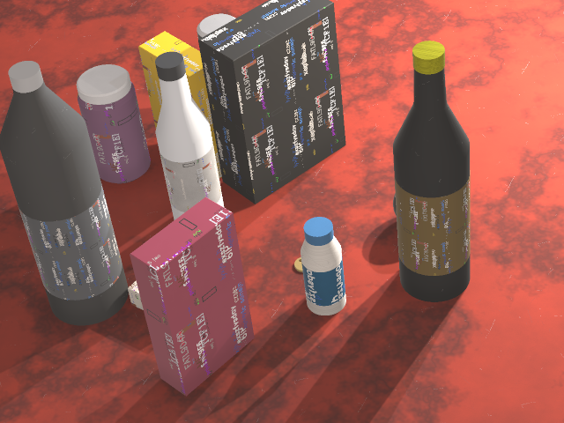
The box @ (194, 294) appears at a camera distance of 1.2 meters.
The 3D distance between the box @ (194, 294) and the jar @ (114, 123) comes to 0.3 meters.
A straight line from the spot at pixel (392, 98) to the spot at pixel (175, 186) would be 0.4 meters long.
The real-world distance between the bottle @ (184, 140) and the spot at pixel (552, 10) is approximately 0.6 meters.
In this image, the depth of the jar @ (114, 123) is roughly 1.5 meters.
Measured in 3D, the distance from the spot at pixel (312, 78) to the spot at pixel (466, 131) is 0.2 meters.
